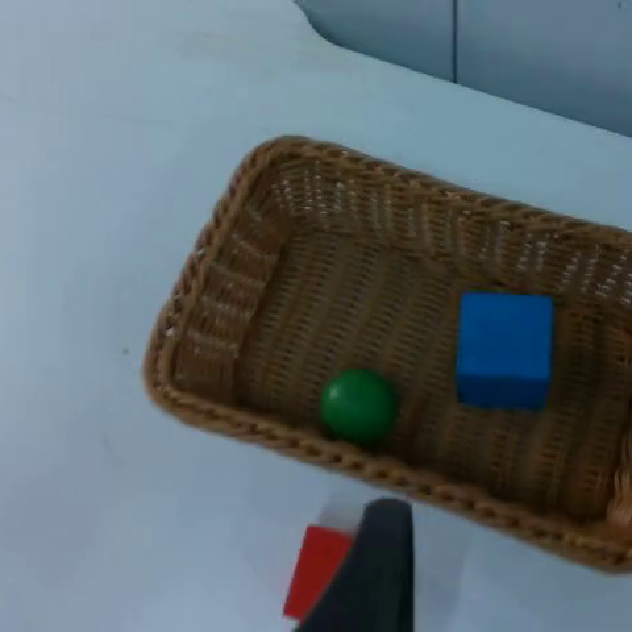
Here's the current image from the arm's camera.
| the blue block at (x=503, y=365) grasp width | 1.9 inches |
